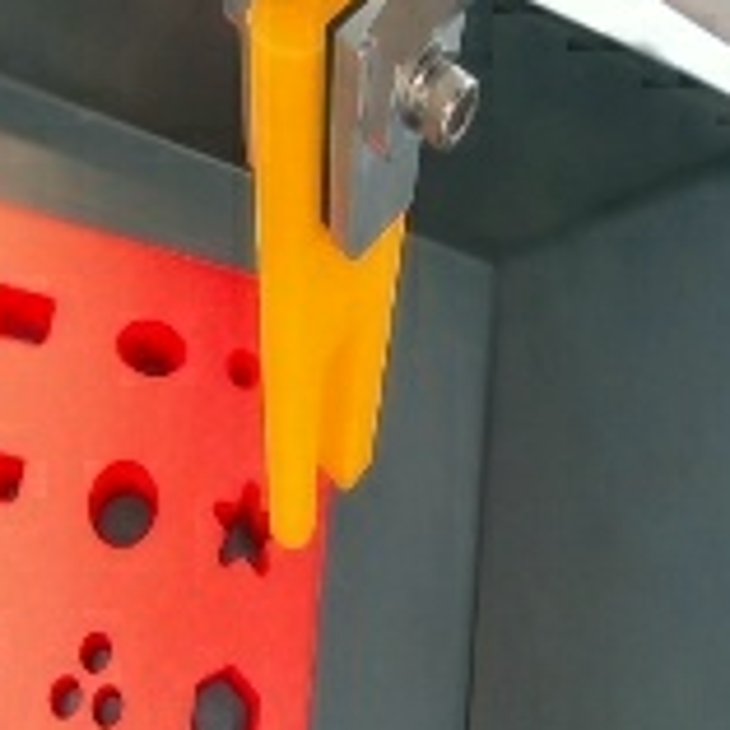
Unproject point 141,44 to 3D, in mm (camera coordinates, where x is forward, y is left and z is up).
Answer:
(458, 147, 159)

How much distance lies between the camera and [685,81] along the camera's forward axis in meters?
0.440

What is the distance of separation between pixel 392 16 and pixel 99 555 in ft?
0.999

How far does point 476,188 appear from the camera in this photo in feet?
1.662

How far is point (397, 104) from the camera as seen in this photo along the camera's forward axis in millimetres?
123

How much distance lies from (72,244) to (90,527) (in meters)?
0.126

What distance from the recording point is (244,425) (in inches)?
15.90

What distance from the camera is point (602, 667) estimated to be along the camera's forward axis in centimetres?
40.5

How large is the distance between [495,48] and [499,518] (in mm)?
218

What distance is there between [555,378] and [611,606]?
0.116 meters

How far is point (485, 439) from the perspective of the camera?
500mm

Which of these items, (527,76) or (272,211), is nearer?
(272,211)

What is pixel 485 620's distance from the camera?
0.451 meters

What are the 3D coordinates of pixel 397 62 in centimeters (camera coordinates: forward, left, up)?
(11.8, -0.5, 3.7)

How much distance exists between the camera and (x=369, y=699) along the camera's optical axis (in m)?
0.428

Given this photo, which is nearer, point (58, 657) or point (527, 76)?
point (58, 657)

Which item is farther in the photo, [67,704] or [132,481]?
[132,481]

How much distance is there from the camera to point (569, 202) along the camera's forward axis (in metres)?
0.506

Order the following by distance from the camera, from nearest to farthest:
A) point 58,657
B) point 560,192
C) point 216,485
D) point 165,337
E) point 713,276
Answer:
point 58,657 → point 216,485 → point 165,337 → point 713,276 → point 560,192

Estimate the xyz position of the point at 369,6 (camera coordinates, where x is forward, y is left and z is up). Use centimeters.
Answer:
(12.2, -0.1, 4.6)

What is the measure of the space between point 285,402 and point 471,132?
1.083 feet

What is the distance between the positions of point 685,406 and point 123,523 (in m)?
0.321

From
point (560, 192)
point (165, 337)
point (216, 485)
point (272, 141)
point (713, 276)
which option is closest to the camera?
point (272, 141)
